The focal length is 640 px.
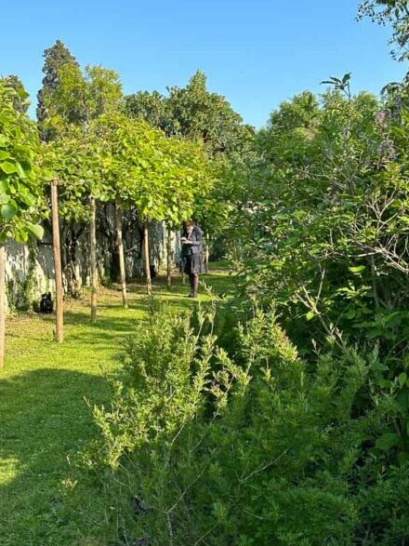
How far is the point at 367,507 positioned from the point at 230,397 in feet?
2.11

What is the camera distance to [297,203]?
3.19m

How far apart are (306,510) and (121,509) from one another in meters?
0.77

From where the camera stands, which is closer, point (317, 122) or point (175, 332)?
point (175, 332)

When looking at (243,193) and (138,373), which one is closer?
(138,373)

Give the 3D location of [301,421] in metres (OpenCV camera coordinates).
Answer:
(0.30, 0.45, 1.95)

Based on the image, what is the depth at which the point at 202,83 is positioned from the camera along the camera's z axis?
42.2 meters

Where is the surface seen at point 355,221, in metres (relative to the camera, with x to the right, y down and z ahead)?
(0.65, -0.22, 2.80)

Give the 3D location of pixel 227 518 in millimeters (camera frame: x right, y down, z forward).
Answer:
(71, 764, 1976)

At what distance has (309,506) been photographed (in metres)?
1.85

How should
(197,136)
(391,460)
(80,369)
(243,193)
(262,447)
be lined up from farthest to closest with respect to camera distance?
(197,136)
(80,369)
(243,193)
(391,460)
(262,447)

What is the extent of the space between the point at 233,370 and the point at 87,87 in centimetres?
2835

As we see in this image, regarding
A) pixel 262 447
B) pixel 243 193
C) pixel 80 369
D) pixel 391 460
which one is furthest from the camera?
pixel 80 369

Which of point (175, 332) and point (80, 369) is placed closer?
point (175, 332)

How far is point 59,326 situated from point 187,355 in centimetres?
651

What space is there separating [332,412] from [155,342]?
2.97 feet

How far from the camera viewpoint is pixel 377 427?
7.32ft

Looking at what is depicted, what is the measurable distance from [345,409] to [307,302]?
98 centimetres

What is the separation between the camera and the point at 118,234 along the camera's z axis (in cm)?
1247

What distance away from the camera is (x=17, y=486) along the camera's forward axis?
4071 mm

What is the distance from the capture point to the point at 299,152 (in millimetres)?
3162

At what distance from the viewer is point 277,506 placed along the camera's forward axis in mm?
1857

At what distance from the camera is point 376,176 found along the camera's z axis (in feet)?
9.00
